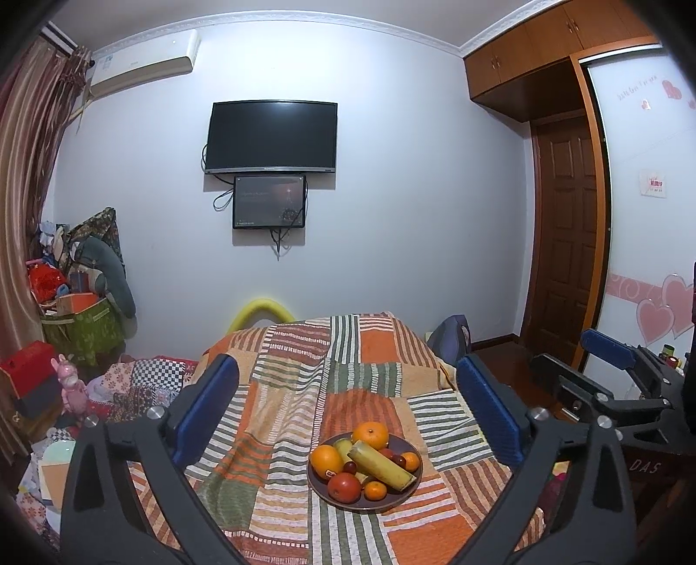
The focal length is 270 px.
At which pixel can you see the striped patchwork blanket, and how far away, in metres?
(356, 377), 0.659 metres

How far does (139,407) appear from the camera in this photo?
0.630m

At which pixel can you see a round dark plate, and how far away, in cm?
(414, 451), 39.3 cm

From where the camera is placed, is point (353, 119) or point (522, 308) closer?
point (353, 119)

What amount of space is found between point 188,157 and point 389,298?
1.512 meters

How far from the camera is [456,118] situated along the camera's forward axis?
1.562 meters

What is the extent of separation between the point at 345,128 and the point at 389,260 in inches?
33.62

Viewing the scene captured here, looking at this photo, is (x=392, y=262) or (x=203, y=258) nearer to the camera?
(x=203, y=258)

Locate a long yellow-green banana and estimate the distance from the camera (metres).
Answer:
(381, 465), 0.323 metres

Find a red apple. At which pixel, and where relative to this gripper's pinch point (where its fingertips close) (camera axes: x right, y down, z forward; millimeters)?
(344, 486), offset (-6, 260, 167)

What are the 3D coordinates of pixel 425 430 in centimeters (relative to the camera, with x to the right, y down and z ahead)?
(15.6, 30.6, 46.8)

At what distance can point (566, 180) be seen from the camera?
144.5cm

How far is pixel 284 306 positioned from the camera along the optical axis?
1.530 m

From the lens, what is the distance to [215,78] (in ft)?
3.695

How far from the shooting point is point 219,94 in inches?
45.86

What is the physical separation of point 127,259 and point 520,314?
3.036m

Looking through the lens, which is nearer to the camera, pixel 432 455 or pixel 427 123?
pixel 432 455

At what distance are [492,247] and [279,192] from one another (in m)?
1.575

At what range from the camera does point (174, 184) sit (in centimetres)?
121.7

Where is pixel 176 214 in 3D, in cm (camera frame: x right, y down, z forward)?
(-97.5, -37.3, 125.7)

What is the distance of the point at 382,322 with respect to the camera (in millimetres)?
937
